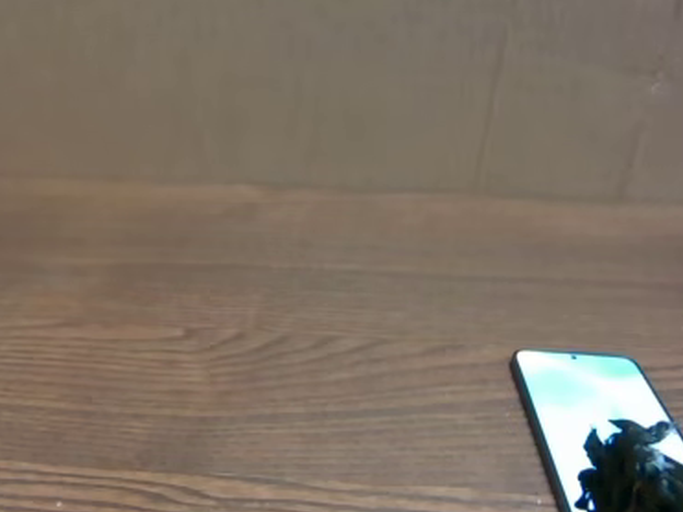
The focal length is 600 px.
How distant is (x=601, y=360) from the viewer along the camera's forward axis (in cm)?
39.0

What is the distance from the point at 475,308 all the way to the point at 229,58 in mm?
323

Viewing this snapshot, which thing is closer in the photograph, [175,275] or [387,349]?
[387,349]

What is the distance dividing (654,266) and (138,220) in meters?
0.443

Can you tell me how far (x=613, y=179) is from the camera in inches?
24.99

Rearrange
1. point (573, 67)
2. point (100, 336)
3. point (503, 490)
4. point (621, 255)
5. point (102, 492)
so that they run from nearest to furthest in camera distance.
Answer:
1. point (102, 492)
2. point (503, 490)
3. point (100, 336)
4. point (621, 255)
5. point (573, 67)

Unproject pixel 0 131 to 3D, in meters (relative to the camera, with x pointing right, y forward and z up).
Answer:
(-0.351, 0.580, 0.129)

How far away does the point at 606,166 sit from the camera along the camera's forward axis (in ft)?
2.060

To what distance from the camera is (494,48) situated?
1.867 ft

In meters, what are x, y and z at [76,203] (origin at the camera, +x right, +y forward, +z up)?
(-0.257, 0.555, 0.051)

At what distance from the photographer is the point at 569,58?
57.7 cm

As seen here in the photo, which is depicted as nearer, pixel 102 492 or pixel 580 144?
pixel 102 492

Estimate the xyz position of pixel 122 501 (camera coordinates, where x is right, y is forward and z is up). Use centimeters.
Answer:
(-10.6, 27.6, -11.9)

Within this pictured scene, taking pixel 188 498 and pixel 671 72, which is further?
pixel 671 72

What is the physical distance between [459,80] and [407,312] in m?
0.258

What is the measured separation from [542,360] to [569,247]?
0.185 metres

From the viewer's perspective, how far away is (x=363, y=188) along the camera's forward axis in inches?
24.62

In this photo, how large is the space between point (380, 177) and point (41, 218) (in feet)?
1.090

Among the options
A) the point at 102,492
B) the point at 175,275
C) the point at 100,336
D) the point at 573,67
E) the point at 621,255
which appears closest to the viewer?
the point at 102,492

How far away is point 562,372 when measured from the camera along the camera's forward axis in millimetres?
377

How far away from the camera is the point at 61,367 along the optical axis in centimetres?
35.5

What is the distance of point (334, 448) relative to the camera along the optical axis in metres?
0.320

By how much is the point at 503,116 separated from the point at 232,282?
1.045 ft
